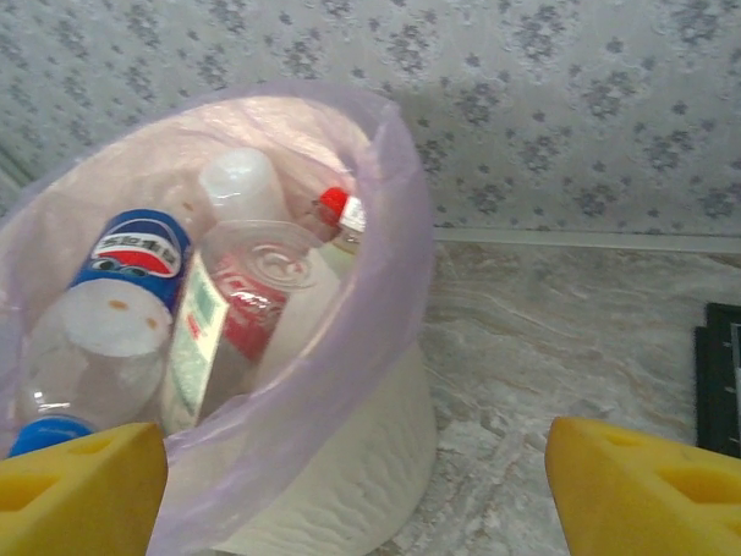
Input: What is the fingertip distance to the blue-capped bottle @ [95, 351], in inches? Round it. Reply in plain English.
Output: About 7 inches from the blue-capped bottle @ [95, 351].
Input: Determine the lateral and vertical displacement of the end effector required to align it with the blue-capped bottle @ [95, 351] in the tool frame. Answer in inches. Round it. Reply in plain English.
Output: Shift 5 inches left and 2 inches down.
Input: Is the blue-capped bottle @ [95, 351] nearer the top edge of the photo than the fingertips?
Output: Yes.
